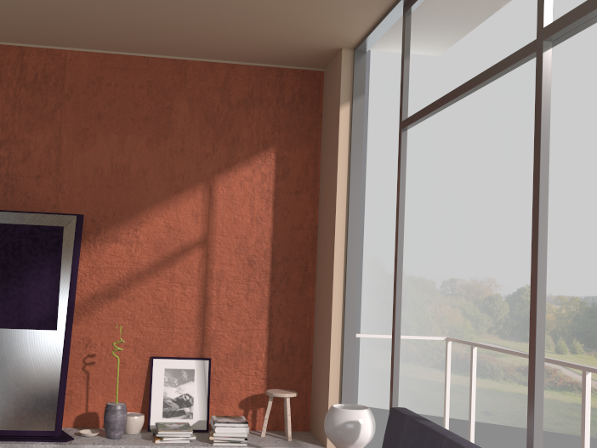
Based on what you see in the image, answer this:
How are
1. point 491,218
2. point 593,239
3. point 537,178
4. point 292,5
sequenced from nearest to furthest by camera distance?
point 537,178 → point 292,5 → point 593,239 → point 491,218

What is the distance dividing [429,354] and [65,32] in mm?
18712

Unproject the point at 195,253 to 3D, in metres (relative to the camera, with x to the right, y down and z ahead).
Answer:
(-0.80, 0.23, 5.82)

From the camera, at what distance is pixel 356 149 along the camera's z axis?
5497 millimetres

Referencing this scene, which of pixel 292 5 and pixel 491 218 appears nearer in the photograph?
pixel 292 5

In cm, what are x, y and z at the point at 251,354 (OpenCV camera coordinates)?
(-37, 102, 585)

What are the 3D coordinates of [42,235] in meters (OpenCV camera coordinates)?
(-1.80, 0.08, 5.23)

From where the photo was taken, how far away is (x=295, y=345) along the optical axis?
5.93 m

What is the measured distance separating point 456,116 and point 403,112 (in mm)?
18778

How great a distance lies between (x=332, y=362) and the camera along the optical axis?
5385mm

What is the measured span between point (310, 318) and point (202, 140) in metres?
1.64

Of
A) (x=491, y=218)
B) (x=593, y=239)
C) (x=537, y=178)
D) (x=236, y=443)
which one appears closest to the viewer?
(x=537, y=178)

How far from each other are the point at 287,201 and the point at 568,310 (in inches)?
657

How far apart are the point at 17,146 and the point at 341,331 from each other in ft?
9.17

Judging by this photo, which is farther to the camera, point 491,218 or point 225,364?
point 491,218

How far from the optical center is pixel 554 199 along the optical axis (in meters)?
21.2

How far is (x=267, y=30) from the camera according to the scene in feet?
17.1

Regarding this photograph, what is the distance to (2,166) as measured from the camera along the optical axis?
559 cm

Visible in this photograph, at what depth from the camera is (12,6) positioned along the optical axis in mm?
4872

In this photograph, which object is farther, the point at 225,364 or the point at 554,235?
the point at 554,235

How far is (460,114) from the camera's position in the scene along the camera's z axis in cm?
2267

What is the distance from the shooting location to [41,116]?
5.67 meters

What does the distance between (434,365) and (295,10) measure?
742 inches
